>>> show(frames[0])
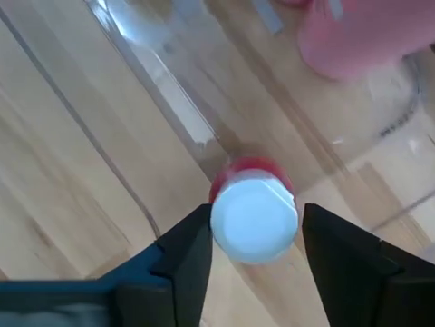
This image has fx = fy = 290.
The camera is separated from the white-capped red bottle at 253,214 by 0.087m.
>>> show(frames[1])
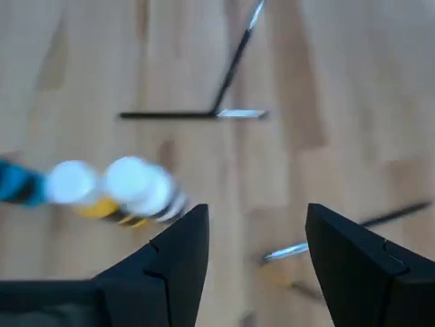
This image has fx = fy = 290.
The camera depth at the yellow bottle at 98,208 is 0.196m.
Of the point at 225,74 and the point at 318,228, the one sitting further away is the point at 225,74.
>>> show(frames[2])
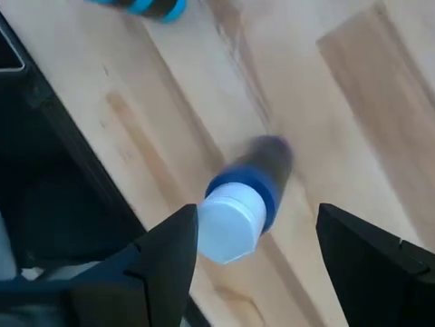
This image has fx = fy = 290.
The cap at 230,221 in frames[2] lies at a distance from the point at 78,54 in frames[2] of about 0.187m.
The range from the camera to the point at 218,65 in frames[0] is 0.184m.
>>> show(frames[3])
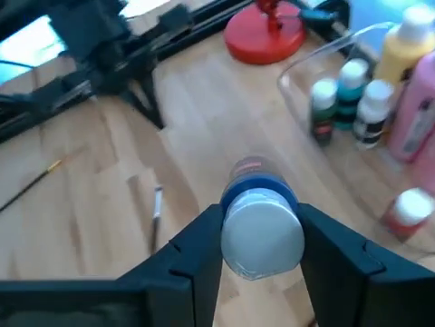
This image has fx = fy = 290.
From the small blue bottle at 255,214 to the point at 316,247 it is 0.020m.
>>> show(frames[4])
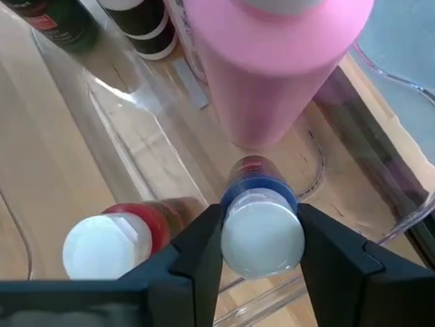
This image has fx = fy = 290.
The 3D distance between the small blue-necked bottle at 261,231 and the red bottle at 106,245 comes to 0.056m.
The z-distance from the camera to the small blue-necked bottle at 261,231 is 0.087m.
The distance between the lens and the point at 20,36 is 0.231m.
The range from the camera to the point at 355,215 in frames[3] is 0.349m.
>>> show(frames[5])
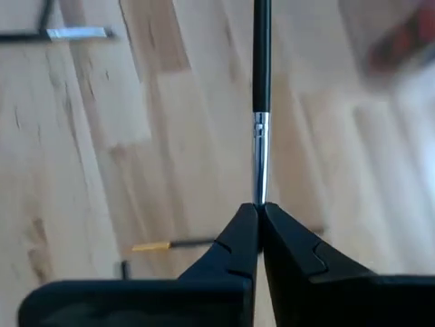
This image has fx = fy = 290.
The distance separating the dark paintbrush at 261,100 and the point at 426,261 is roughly 0.262m.
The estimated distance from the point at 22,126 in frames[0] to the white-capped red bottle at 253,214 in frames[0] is 0.184m.
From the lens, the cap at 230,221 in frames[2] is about 0.108m away.
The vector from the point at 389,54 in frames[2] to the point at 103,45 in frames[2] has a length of 0.189m.
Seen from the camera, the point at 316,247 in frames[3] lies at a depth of 0.079m.
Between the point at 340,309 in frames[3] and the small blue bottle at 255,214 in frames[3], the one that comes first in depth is the point at 340,309 in frames[3].
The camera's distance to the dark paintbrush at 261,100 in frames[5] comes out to 0.100m.
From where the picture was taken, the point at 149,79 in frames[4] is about 0.219m away.
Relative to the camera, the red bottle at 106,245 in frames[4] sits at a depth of 0.106m.
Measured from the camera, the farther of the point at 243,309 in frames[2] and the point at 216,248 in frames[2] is the point at 243,309 in frames[2].
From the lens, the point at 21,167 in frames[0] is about 0.204m away.
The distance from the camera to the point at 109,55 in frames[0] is 0.189m.
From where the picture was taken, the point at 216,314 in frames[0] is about 0.205m away.
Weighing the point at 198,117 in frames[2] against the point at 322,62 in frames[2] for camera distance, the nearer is the point at 322,62 in frames[2].
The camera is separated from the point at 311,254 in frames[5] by 0.065m.
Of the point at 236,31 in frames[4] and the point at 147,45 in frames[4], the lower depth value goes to the point at 236,31 in frames[4].
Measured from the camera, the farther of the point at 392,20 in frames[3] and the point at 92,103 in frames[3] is the point at 92,103 in frames[3].
